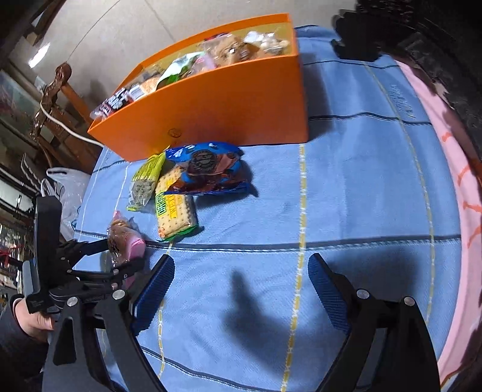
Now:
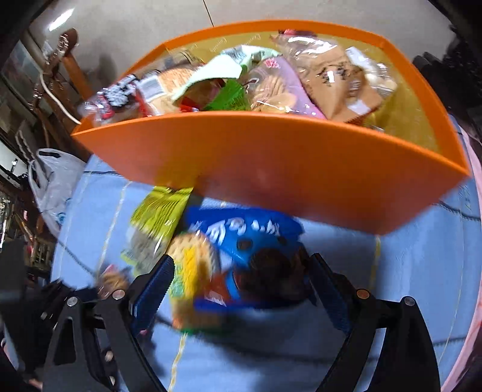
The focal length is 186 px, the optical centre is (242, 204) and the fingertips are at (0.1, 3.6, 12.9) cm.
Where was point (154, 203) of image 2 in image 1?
[146, 163]
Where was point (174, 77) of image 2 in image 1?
[150, 84]
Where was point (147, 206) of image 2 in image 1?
[142, 166]
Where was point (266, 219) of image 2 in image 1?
[208, 142]
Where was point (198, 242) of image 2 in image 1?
[174, 174]
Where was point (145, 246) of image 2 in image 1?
[141, 187]
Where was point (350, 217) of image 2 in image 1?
[271, 134]
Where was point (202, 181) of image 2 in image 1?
[173, 136]
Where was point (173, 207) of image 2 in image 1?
[158, 158]
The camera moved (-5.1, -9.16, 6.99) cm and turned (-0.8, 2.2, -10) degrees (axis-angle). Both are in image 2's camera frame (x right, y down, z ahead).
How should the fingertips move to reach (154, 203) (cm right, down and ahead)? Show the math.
In image 1: (146, 163)
Lens distortion: too large to triangulate
Estimated depth ≈ 18.3 cm
Right of the camera ≈ -9.4 cm
Down from the camera ≈ -0.1 cm
Offset = (right, down, depth) - fingertips = (-9.4, -0.1, 18.3) - (0.1, 3.6, 12.9) = (-9.5, -3.7, 5.4) cm
Would the fingertips close on that exact spot? no
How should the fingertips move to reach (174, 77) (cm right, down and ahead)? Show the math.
In image 1: (150, 84)
Lens distortion: too large to triangulate
Estimated depth ≈ 15.2 cm
Right of the camera ≈ -7.1 cm
Down from the camera ≈ -13.4 cm
Offset = (right, down, depth) - fingertips = (-7.1, -13.4, 15.2) - (0.1, 3.6, 12.9) = (-7.2, -17.0, 2.3) cm
Would the fingertips close on that exact spot? no
